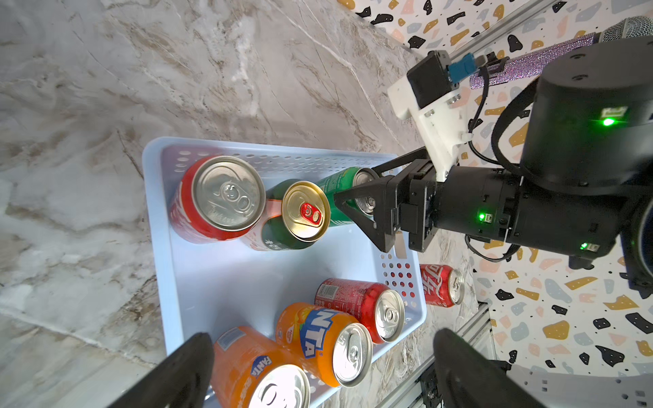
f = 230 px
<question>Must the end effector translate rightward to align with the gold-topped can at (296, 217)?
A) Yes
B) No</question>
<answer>B</answer>
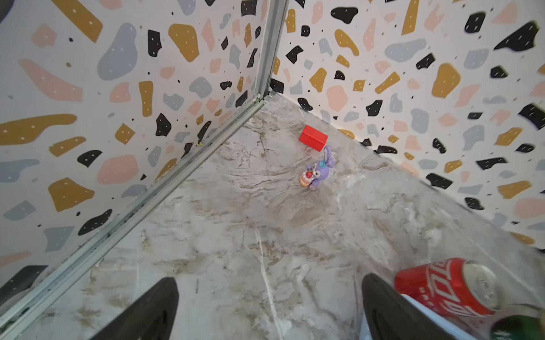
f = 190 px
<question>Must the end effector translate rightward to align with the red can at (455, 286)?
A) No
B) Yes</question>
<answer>B</answer>
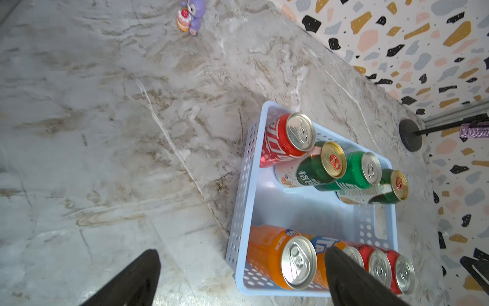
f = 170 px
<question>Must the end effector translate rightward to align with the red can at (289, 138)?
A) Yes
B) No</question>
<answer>A</answer>
